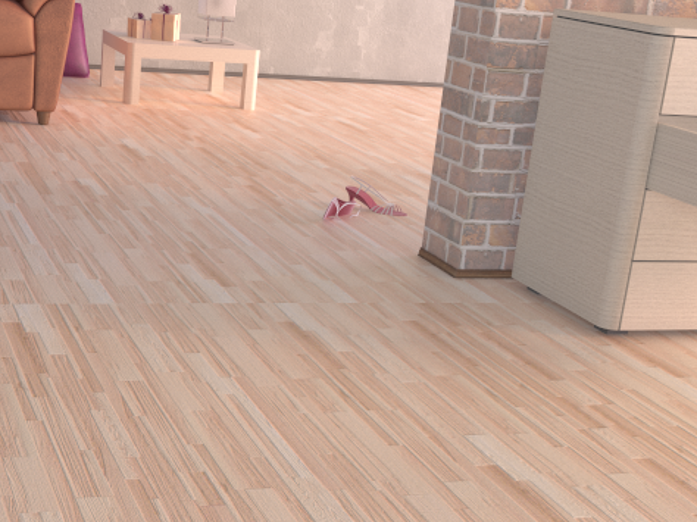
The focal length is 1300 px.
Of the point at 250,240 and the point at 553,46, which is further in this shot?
the point at 250,240

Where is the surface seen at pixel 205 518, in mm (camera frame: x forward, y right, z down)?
(1657, -185, 332)

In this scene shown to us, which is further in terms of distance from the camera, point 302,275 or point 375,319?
point 302,275

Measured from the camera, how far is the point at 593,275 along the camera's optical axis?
2711 millimetres

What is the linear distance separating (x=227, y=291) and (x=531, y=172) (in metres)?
0.74

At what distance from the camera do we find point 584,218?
2748 mm

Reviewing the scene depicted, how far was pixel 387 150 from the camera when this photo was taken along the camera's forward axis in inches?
186

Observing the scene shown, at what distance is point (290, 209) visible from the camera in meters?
3.58

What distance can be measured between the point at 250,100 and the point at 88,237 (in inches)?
96.2

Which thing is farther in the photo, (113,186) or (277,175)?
(277,175)

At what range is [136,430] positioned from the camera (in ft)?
6.30

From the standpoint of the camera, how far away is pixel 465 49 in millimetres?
3020

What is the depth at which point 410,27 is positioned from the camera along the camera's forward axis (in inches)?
267

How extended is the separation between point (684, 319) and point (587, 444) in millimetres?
740

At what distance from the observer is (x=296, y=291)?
2.77 m

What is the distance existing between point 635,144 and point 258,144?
2.17 metres

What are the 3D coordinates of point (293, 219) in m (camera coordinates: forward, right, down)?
(3.46, -0.15, -0.11)

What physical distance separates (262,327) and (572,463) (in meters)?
0.74

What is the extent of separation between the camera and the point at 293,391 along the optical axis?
7.10 ft

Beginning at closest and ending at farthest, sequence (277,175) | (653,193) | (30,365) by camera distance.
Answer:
(30,365), (653,193), (277,175)

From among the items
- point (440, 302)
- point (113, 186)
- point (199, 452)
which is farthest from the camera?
point (113, 186)

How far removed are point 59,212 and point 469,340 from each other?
1.22 metres

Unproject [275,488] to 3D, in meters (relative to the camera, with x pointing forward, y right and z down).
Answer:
(1.77, -0.10, 0.31)
